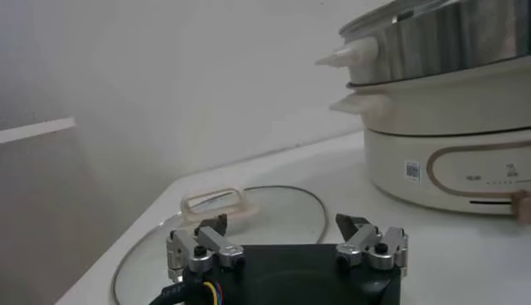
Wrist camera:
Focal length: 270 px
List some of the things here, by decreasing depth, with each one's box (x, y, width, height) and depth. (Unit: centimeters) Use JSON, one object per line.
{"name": "glass pot lid", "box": [111, 186, 217, 119], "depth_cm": 38.3}
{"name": "white electric cooker", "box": [318, 0, 213, 214], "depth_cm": 24.1}

